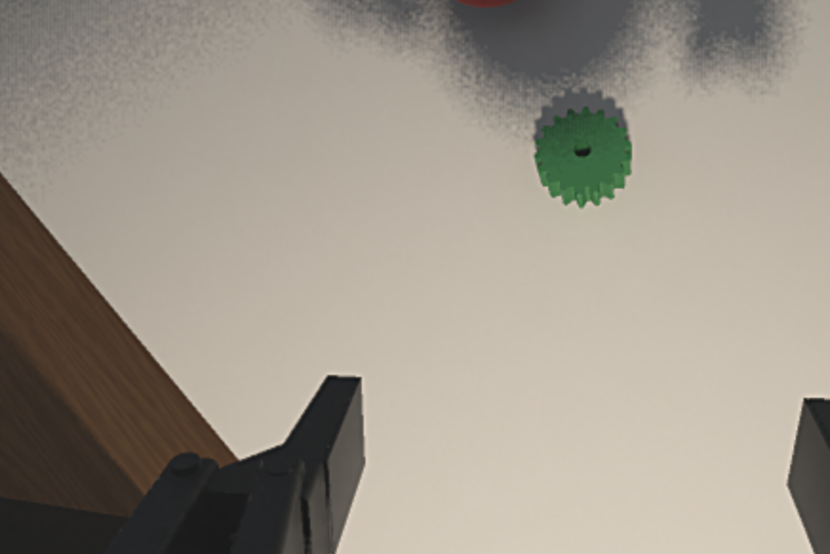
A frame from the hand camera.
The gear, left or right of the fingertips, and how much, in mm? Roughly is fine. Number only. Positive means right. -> 8
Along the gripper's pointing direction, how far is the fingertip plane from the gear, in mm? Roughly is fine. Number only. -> 218
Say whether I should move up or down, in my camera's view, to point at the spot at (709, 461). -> down
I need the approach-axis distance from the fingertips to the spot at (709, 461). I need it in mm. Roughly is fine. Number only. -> 124
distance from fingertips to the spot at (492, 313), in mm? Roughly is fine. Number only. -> 185
